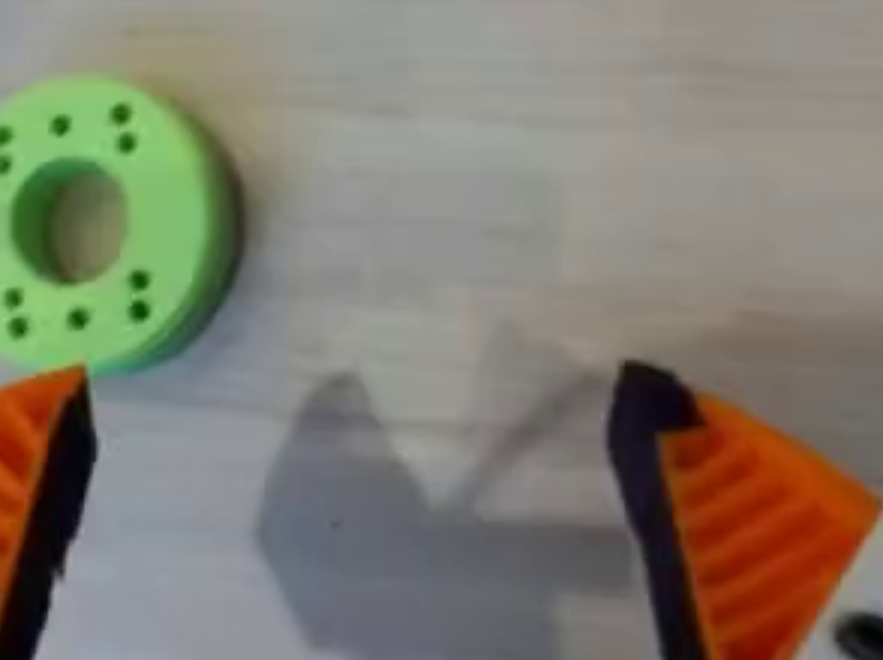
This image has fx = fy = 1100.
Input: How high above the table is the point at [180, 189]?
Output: ~20 mm
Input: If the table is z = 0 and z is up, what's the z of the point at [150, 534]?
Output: ~0 mm
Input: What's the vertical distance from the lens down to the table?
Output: ~300 mm
